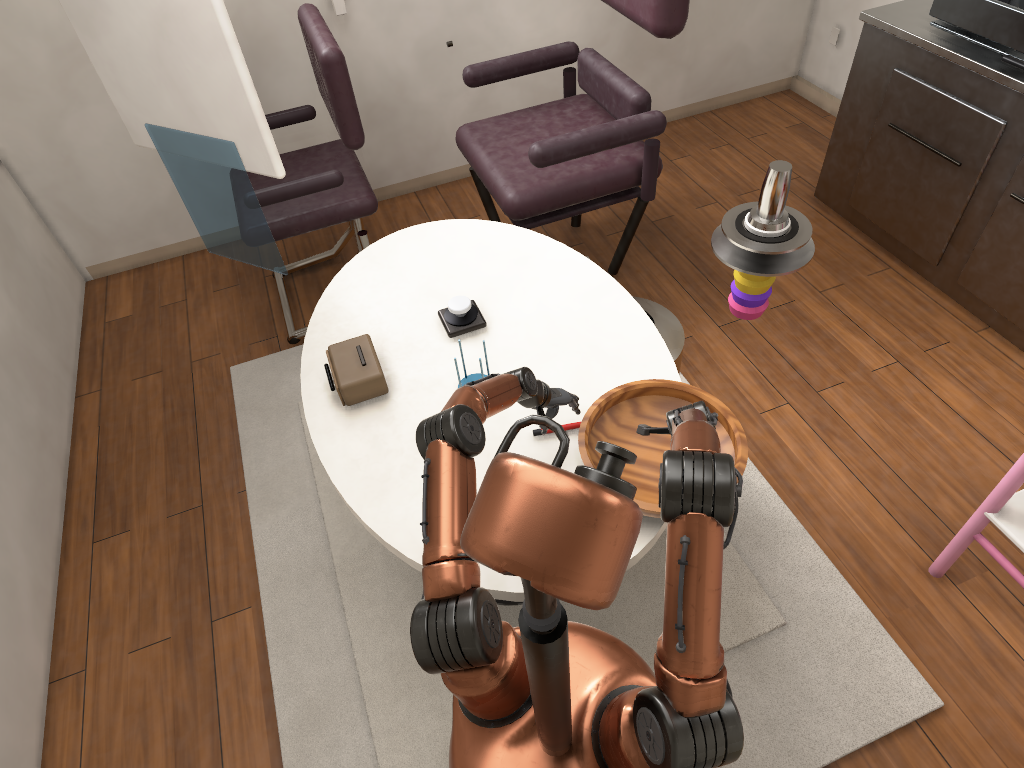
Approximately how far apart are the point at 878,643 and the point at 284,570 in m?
1.870

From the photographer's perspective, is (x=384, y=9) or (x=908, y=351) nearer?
(x=908, y=351)

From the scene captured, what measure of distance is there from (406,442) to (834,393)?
1.784 meters

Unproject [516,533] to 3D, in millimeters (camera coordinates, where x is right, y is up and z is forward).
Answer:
(4, -126, 560)

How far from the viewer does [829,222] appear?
3.337 meters

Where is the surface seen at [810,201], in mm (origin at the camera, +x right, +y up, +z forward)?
(1554, 950, 3469)

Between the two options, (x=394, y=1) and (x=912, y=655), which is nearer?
(x=912, y=655)

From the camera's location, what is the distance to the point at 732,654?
1.956m

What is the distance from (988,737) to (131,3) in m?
3.015

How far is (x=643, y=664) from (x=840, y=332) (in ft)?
7.182

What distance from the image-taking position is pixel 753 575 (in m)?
2.104

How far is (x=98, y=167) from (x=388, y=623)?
258.9 cm

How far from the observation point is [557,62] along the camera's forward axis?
2952 millimetres

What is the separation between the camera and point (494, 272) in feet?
6.963

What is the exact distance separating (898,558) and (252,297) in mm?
2944

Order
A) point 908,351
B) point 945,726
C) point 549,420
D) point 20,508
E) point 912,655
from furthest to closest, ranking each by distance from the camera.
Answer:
point 908,351 → point 20,508 → point 912,655 → point 945,726 → point 549,420

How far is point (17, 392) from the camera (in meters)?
2.466

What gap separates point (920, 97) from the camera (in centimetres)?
271.3

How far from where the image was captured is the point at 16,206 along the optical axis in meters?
2.983

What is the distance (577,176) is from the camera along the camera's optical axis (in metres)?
2.607

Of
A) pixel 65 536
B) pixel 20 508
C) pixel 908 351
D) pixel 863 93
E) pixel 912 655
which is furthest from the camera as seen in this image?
pixel 863 93

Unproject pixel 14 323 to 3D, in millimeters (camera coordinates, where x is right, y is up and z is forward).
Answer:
(-1953, 238, 2615)

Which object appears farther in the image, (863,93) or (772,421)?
(863,93)
